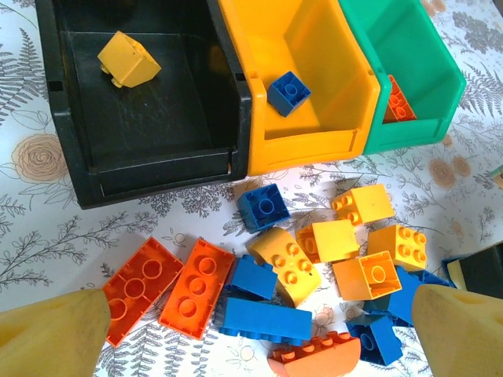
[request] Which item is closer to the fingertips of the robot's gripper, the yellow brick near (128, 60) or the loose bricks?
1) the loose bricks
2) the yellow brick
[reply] 1
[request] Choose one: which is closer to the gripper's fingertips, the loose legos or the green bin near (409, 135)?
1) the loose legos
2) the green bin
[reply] 1
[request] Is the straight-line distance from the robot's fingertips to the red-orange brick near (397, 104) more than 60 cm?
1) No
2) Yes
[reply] 1
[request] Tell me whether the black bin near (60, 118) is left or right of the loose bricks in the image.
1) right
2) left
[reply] 2
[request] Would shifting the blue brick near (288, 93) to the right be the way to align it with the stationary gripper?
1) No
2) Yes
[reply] 1
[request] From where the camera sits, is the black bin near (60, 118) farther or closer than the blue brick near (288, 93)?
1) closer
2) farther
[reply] 1
